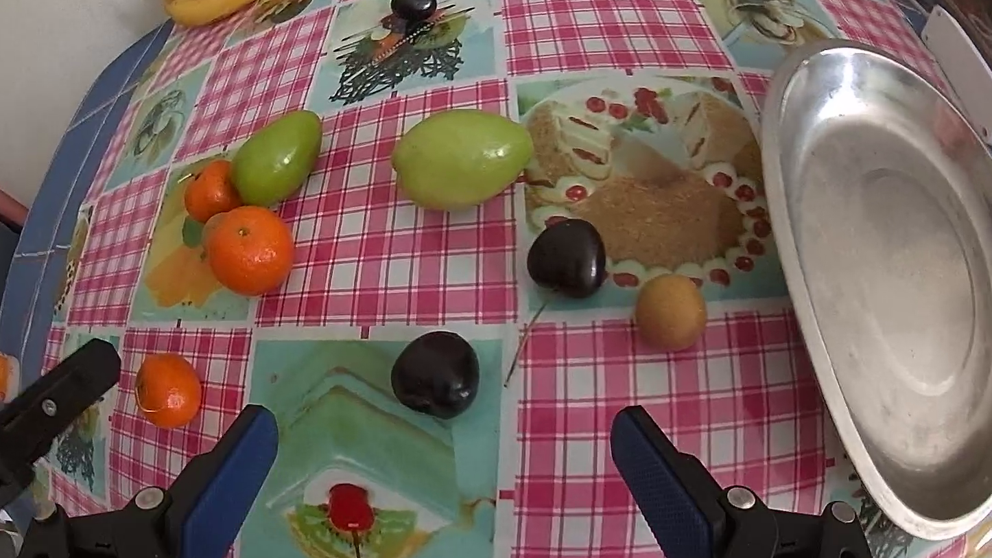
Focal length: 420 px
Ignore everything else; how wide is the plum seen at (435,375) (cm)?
About 2.9cm.

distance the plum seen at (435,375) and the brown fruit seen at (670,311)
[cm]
Somewhere around 7.9cm.

